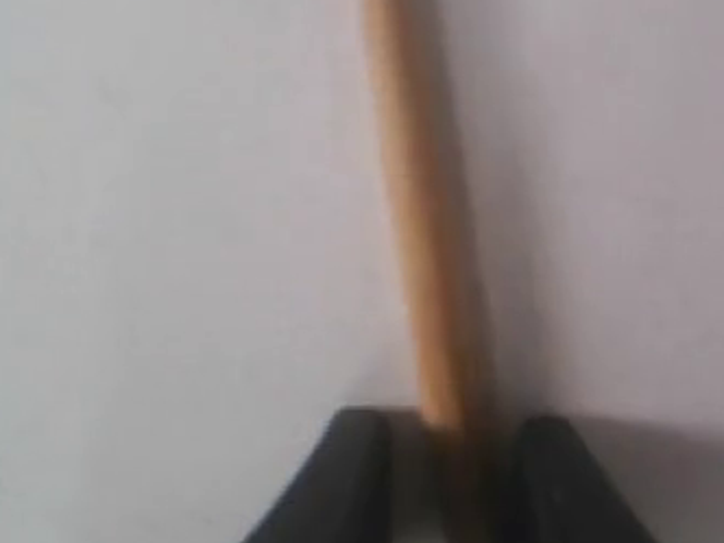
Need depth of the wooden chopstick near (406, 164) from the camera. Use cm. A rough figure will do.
~11 cm
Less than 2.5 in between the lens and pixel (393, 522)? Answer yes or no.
no
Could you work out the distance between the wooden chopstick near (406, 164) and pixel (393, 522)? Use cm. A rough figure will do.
~4 cm
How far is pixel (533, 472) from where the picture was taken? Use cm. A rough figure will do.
~11 cm
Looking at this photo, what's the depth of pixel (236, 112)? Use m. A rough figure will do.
~0.11 m
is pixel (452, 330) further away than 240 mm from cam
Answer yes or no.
no
